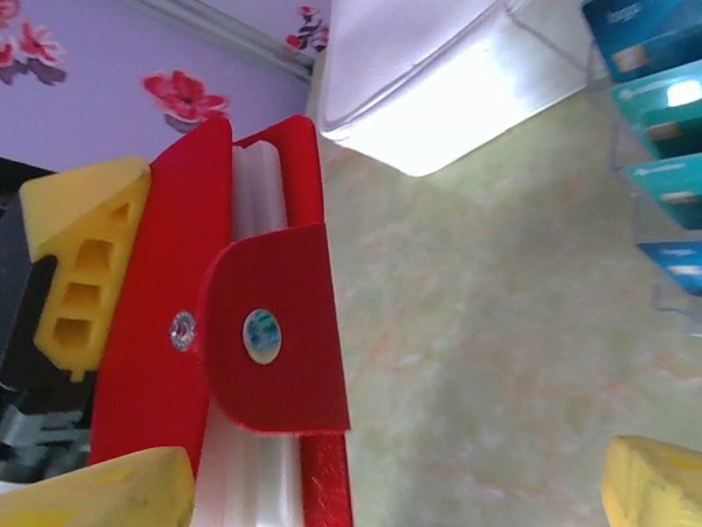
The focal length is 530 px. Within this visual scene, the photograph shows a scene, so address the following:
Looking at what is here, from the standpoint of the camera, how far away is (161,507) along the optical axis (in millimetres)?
87

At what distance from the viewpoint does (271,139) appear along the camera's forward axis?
14.0 centimetres

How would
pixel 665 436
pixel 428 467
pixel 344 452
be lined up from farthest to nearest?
pixel 428 467
pixel 665 436
pixel 344 452

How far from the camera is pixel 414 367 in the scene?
40.7cm

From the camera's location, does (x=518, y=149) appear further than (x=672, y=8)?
Yes

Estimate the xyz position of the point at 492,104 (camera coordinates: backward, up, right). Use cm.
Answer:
(-35.0, 10.7, 9.5)

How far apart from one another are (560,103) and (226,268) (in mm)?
305

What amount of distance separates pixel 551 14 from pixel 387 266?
252 millimetres

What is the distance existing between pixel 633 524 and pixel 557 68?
0.950 feet

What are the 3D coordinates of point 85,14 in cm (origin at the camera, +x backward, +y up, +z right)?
(-70.1, 32.1, -34.1)

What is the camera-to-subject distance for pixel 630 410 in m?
0.25

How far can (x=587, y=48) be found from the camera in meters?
0.29

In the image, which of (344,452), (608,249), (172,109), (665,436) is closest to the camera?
(344,452)

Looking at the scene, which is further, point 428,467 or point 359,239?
point 359,239

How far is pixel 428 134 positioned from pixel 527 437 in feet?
0.73

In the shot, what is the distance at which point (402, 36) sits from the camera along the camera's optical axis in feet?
1.19

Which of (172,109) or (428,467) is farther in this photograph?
(172,109)

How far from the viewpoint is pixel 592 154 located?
1.023 feet

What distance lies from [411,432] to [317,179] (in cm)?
30.2

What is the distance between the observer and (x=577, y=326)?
0.956 ft

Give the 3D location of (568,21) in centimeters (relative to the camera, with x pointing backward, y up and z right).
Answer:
(-27.8, 13.1, 11.8)

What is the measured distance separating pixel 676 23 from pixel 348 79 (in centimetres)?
27.4

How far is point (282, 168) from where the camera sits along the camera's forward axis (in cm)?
13.7
